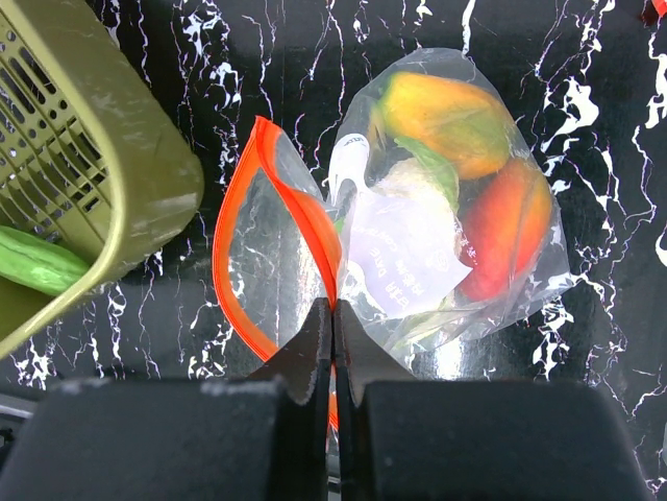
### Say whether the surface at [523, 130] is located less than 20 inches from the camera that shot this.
Yep.

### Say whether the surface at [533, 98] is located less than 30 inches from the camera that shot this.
Yep.

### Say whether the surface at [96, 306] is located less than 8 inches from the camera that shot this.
Nope.

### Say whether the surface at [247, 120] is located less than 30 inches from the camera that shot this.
Yep.

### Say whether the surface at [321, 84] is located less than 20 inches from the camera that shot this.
Yep.

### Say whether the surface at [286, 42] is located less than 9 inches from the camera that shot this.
Nope.

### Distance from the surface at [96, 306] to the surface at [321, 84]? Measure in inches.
14.5 inches.

